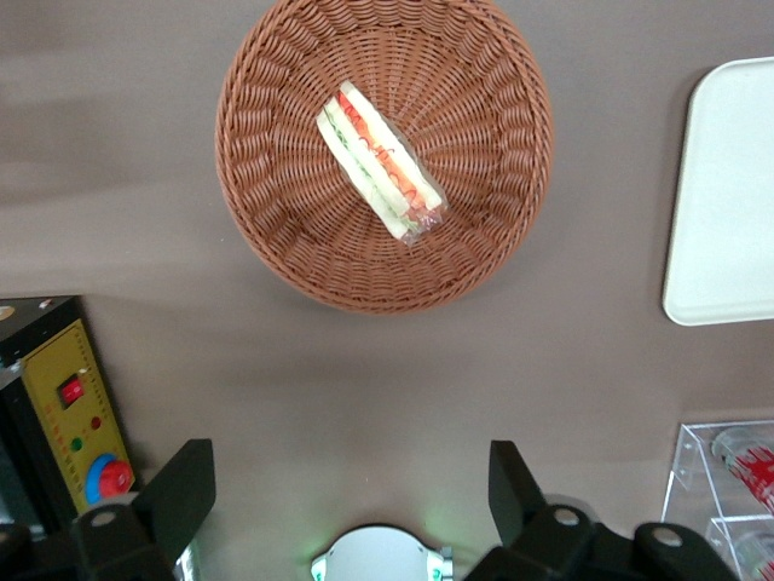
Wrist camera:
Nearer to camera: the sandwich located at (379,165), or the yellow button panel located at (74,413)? It looks like the sandwich is nearer.
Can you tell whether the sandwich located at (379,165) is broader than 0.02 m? yes
